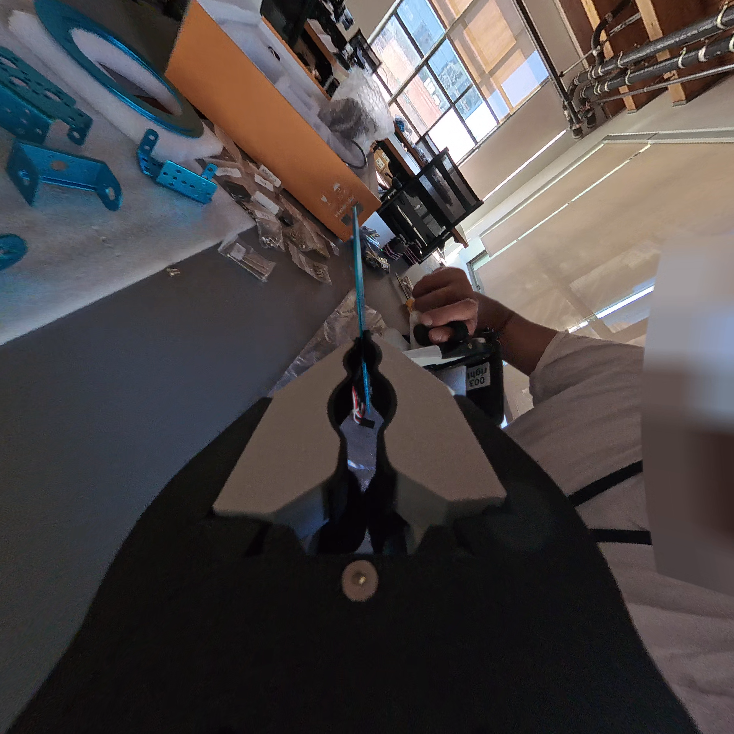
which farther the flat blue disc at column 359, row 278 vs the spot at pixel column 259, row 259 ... The spot at pixel column 259, row 259.
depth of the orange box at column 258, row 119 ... 0.389 metres.
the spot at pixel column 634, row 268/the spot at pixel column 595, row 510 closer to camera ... The spot at pixel column 595, row 510.
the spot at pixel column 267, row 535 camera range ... 0.060 metres.
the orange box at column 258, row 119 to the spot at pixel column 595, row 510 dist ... 0.628 metres.
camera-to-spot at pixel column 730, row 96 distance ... 2.901 metres.
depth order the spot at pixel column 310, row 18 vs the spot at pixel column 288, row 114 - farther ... The spot at pixel column 310, row 18.
